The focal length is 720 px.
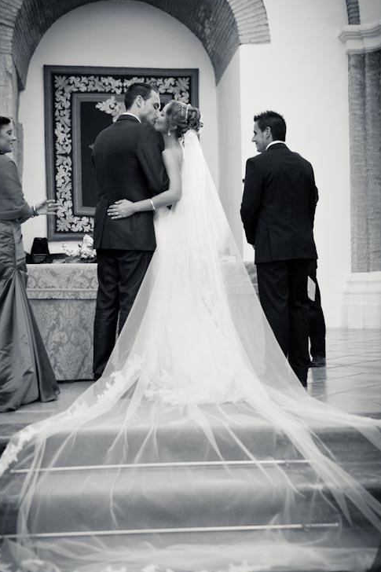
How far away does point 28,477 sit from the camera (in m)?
2.70

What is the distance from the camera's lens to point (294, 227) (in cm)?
417

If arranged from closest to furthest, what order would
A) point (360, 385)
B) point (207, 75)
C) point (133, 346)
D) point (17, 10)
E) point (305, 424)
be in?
point (305, 424)
point (133, 346)
point (360, 385)
point (17, 10)
point (207, 75)

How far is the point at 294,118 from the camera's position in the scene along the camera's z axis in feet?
29.7

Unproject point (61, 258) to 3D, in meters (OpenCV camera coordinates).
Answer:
(-1.66, -0.36, 9.20)

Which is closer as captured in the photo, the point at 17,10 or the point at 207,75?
the point at 17,10

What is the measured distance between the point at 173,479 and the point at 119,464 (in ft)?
0.77

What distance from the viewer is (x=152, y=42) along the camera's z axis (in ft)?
33.7

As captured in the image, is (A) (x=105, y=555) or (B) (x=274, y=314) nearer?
(A) (x=105, y=555)

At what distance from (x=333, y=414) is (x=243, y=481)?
64 cm

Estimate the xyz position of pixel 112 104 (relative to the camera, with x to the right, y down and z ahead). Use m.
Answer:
(-1.09, -2.54, 10.06)

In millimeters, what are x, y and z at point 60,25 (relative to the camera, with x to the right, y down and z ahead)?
(-1823, -3661, 10066)

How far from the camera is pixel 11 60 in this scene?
845cm

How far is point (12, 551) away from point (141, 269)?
1871mm

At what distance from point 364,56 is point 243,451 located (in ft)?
24.0

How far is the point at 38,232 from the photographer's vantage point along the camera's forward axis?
32.3 feet

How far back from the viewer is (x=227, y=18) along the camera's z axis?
9089 mm

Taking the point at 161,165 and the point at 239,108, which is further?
the point at 239,108

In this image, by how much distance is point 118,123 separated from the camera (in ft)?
13.0

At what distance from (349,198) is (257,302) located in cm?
562

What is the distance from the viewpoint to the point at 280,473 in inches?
112

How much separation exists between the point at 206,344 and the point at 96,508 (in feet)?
4.01

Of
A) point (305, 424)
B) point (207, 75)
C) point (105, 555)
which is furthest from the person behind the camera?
point (207, 75)
